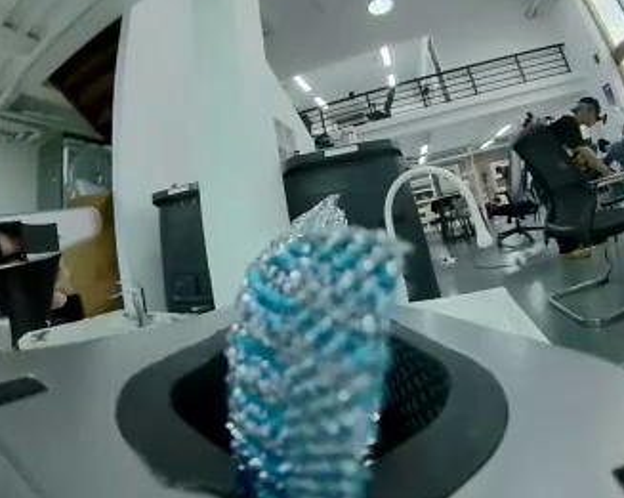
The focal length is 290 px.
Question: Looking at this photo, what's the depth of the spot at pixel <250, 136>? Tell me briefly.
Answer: The depth is 0.89 meters.

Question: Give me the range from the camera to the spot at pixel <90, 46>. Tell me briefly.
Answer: The spot at pixel <90, 46> sits about 1.71 meters away.

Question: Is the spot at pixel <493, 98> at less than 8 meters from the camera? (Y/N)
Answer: Y

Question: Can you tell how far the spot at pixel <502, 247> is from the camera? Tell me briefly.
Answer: Roughly 3.04 meters from the viewpoint.

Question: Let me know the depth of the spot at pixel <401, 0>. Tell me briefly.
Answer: It's about 4.18 meters away.

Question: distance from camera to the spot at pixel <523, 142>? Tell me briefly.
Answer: The depth is 1.18 meters.

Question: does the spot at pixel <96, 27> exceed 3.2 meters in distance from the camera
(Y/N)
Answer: N

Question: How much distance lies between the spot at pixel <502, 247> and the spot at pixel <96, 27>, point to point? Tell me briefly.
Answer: The distance is about 4.43 meters.

